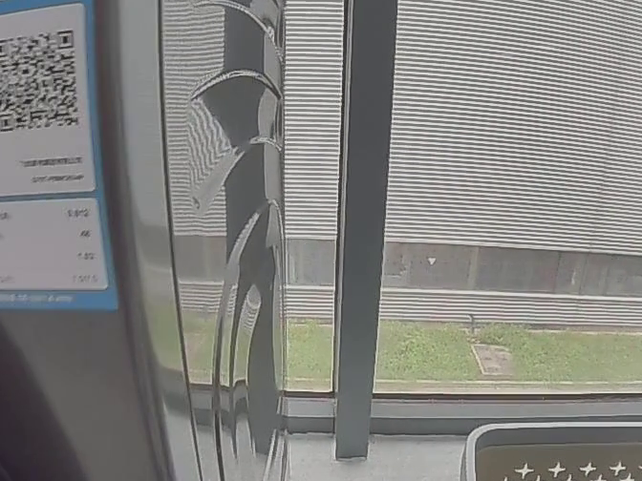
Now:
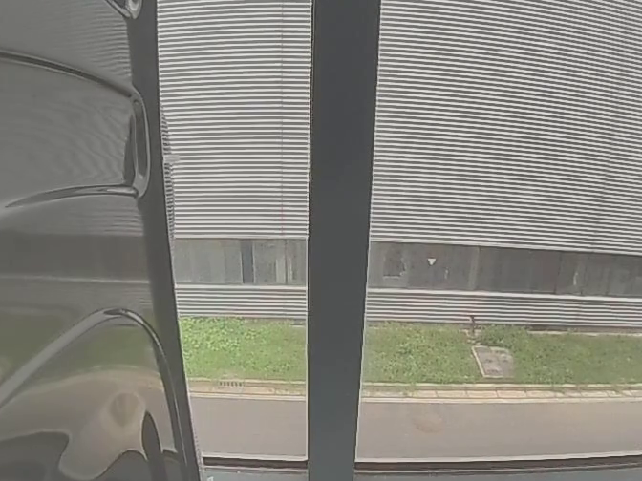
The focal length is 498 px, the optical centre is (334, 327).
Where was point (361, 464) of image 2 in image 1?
[377, 395]
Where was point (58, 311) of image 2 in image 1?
[266, 192]
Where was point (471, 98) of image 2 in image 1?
[461, 103]
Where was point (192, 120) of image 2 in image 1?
hidden
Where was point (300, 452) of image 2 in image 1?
[327, 383]
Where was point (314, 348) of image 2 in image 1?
[346, 284]
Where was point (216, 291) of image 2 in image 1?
hidden
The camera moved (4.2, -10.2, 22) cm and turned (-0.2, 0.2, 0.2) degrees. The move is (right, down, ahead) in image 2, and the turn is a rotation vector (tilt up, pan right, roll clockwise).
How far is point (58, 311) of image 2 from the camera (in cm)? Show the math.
In image 1: (266, 192)
Lens distortion: too large to triangulate
Depth ≈ 16.2 cm
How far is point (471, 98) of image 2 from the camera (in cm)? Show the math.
In image 1: (461, 103)
Lens distortion: too large to triangulate
Depth ≈ 62.4 cm
